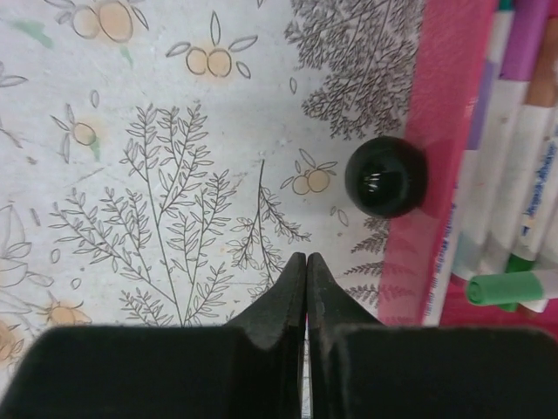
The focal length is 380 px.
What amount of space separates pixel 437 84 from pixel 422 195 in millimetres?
39

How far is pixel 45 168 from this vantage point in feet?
0.504

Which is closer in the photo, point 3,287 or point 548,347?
point 548,347

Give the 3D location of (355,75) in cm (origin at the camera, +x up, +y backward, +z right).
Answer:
(5.2, -14.6, 3.0)

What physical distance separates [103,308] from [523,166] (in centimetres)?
19.5

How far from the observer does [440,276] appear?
153 millimetres

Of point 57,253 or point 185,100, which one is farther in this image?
point 57,253

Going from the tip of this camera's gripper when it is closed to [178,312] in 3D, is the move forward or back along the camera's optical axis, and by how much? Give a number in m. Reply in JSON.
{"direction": "forward", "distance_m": 0.037}

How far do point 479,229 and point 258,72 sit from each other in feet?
0.366

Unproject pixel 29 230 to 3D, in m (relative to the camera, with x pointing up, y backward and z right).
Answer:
(-0.009, -0.164, -0.103)

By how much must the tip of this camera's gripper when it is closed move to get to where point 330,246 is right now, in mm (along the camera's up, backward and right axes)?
(3, -28, 13)

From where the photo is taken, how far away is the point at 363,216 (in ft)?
0.563

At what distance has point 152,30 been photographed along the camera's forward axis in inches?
5.36

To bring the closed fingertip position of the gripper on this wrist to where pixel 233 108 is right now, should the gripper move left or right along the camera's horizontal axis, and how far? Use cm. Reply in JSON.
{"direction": "left", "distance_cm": 2.9}

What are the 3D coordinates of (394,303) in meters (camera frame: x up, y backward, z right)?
(-0.042, -0.165, 0.052)

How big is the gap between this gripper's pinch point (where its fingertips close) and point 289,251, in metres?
0.028

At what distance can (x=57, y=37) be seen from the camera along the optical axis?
0.444ft

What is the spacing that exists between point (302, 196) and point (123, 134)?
0.075 m

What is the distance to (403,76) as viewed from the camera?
147mm

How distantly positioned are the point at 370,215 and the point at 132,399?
116 mm

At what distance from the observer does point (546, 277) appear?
151 mm

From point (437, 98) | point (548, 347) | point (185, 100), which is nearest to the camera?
point (548, 347)

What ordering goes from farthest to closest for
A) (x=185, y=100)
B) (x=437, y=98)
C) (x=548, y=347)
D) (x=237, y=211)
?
(x=237, y=211) → (x=185, y=100) → (x=437, y=98) → (x=548, y=347)

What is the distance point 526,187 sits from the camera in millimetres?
146

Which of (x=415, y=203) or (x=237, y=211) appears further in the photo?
(x=237, y=211)

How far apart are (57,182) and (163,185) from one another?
0.134ft

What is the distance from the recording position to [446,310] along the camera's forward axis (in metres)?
0.179
